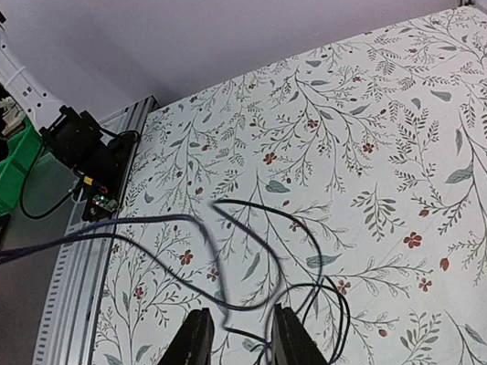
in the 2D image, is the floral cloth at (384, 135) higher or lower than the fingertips The floral cloth at (384, 135) is higher in the 2D image.
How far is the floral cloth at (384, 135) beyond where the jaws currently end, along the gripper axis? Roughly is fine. About 26 cm along the axis.
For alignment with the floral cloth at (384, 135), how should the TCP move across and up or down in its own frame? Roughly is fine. You'd move 18 cm right and 3 cm down.
